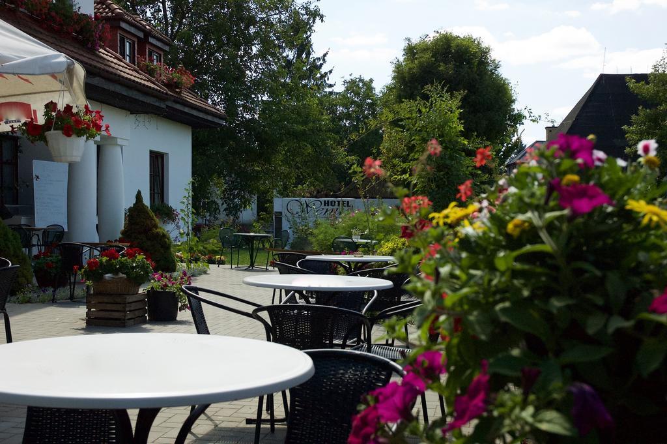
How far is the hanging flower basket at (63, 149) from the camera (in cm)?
626.6
